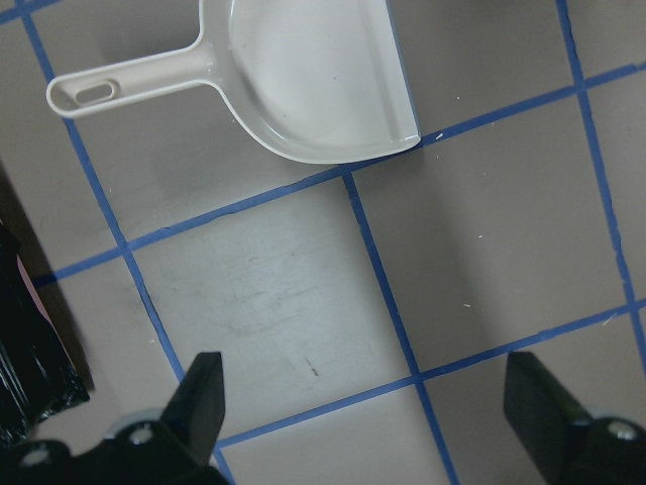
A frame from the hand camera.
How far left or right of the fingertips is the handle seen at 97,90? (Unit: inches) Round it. left: 8 in
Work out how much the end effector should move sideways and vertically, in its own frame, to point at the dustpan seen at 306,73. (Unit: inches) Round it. left: 2 in / up: 5 in
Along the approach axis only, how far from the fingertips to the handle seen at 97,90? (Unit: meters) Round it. 0.25 m
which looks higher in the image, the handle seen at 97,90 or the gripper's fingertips the handle seen at 97,90
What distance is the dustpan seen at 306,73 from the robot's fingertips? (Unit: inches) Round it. 14 in
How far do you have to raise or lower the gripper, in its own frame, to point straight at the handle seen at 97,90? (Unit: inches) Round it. up: 4 in
